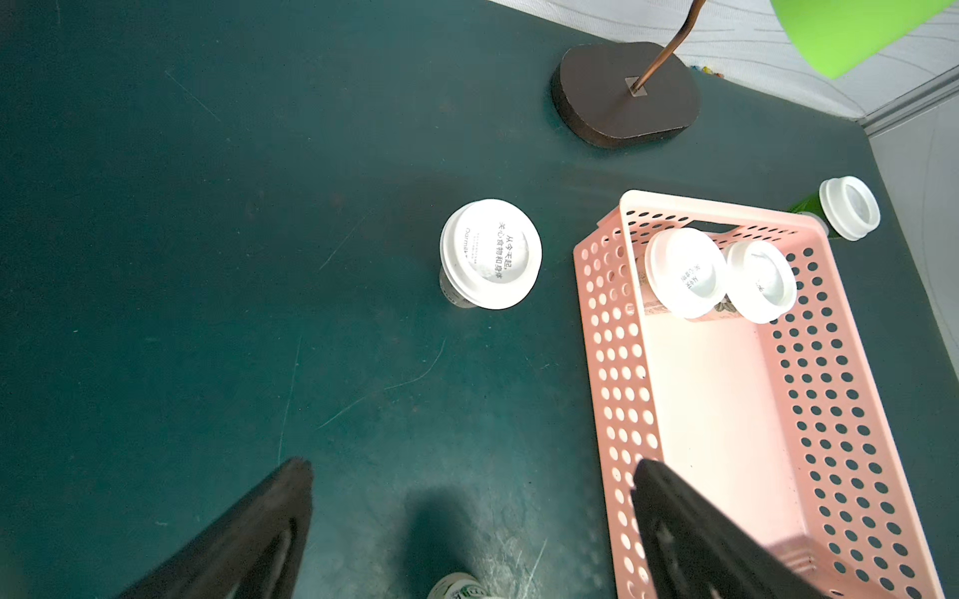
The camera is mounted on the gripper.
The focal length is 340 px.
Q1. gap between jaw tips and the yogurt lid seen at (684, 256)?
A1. Straight-line range from the fingertips to the yogurt lid seen at (684, 256): 0.260 m.

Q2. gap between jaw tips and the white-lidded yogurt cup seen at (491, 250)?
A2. Straight-line range from the fingertips to the white-lidded yogurt cup seen at (491, 250): 0.159 m.

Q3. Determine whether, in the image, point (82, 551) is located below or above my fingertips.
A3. In the image, point (82, 551) is below the fingertips.

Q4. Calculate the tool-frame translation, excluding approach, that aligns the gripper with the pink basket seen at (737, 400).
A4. To line the gripper up with the pink basket seen at (737, 400) in its own frame, it should move 0.274 m to the right and 0.166 m down.

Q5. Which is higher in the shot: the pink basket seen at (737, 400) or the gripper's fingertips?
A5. In the shot, the pink basket seen at (737, 400) appears higher than the gripper's fingertips.

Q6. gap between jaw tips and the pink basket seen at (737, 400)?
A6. Straight-line range from the fingertips to the pink basket: 0.378 m.

